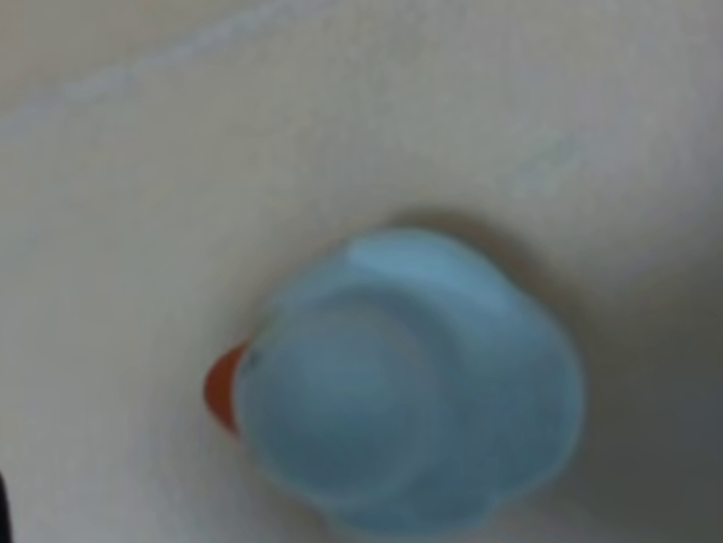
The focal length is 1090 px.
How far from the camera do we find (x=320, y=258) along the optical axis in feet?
0.64

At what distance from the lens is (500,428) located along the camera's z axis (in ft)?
0.60

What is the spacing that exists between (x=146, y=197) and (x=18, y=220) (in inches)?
0.92

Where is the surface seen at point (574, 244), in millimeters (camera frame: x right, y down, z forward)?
(38, -5, 196)

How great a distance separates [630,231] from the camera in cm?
19.5

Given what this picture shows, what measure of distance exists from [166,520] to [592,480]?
7.6 centimetres

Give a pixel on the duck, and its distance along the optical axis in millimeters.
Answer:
[408, 383], 175 millimeters

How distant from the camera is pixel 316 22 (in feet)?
0.64

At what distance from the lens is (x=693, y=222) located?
19.5cm

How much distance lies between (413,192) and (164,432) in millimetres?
62

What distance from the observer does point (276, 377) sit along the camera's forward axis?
172 millimetres

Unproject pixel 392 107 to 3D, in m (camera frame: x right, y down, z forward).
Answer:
(0.005, -0.029, 0.196)

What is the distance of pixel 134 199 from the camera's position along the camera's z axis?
0.20 m

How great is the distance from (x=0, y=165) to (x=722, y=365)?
0.13 metres

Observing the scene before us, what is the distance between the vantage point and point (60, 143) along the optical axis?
19.7 cm
